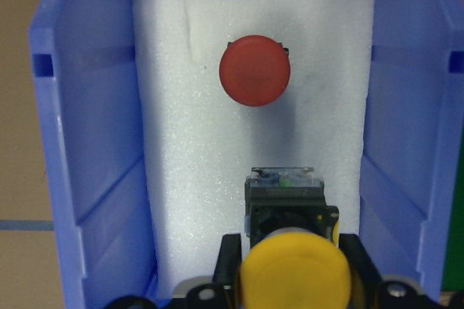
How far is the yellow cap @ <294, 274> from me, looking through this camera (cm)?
It's about 12.9 cm away.
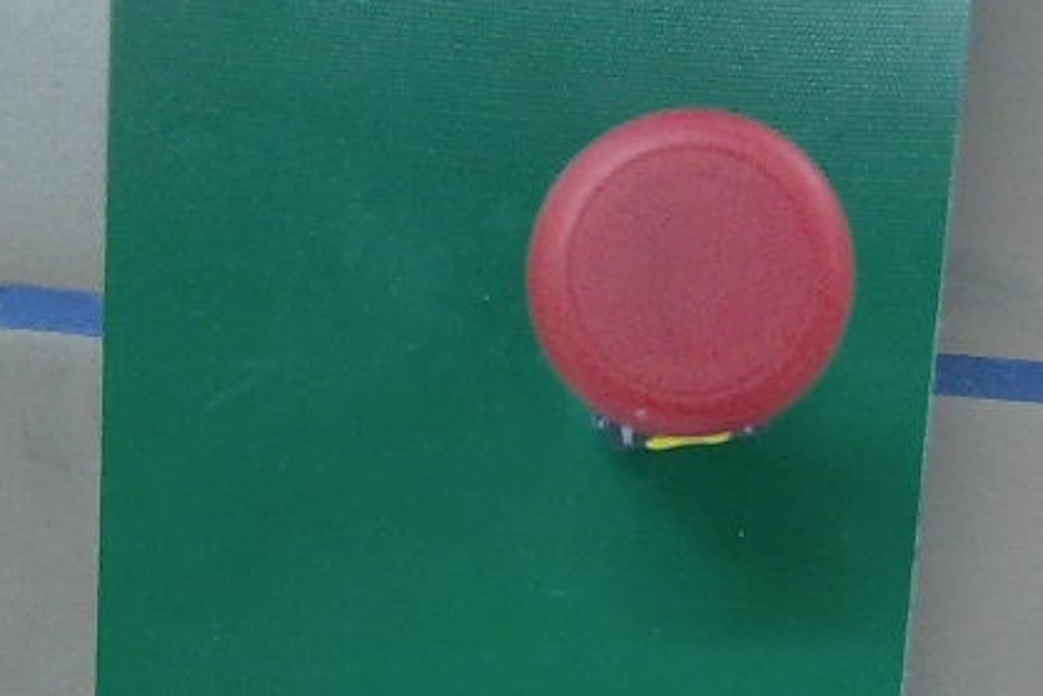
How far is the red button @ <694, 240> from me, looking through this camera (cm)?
It's about 15.4 cm away.
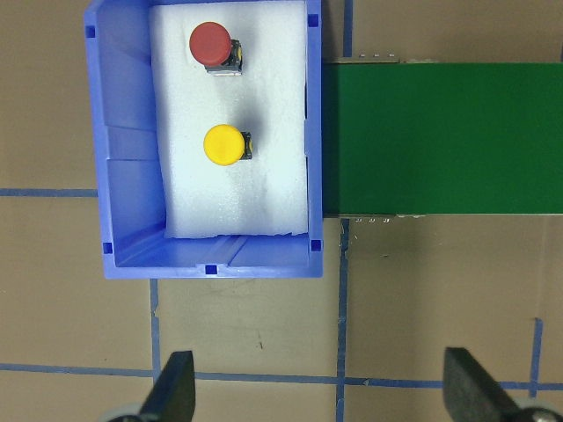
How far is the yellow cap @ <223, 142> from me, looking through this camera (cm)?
It's about 37.9 cm away.
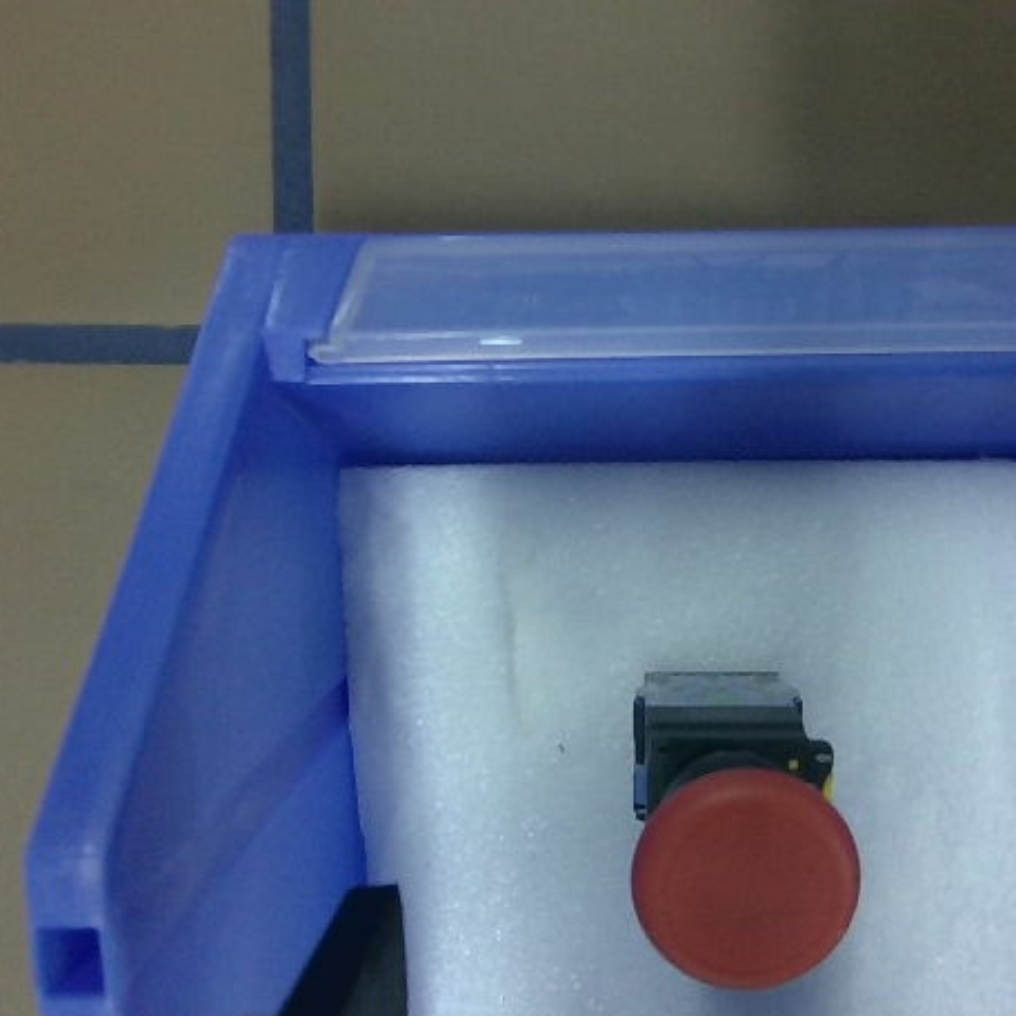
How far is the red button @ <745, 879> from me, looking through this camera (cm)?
It's about 17.0 cm away.
